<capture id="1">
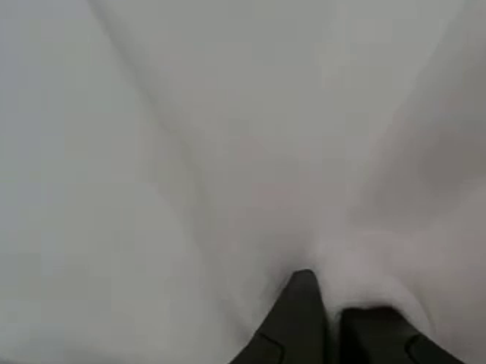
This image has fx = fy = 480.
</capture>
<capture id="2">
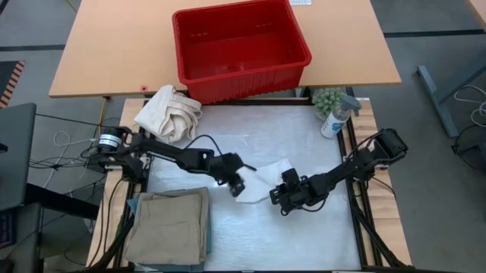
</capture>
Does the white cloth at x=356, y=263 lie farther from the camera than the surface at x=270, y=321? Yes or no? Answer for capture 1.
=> Yes.
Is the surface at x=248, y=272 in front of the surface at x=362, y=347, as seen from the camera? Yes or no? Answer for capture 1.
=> No.
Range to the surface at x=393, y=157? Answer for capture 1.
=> About 0.128 m.
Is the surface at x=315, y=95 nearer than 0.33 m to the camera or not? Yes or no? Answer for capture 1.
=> Yes.
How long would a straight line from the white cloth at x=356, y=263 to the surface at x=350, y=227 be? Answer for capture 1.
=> About 0.011 m.
